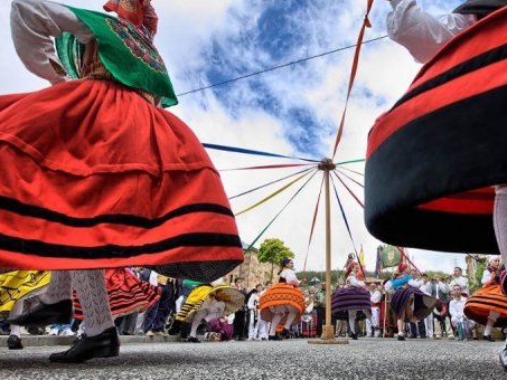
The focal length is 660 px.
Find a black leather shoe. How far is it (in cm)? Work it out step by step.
Location: (90, 348)
Edges: (48, 359), (119, 340)
Span in pixels = sqrt((119 - 48)**2 + (359 - 340)**2) = 73 px
True span ~ 24.1 cm
Distance = focal length * true span / span in pixels = 660 * 24.1 / 73 = 217.9 cm
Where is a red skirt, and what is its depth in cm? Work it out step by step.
Location: (124, 294)
Edges: (74, 301), (160, 290)
Span in pixels = sqrt((160 - 74)**2 + (301 - 290)**2) = 87 px
True span ~ 61.9 cm
Distance = focal length * true span / span in pixels = 660 * 61.9 / 87 = 469.6 cm
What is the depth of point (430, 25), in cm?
202.2
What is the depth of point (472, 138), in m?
1.679
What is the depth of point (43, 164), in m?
2.050
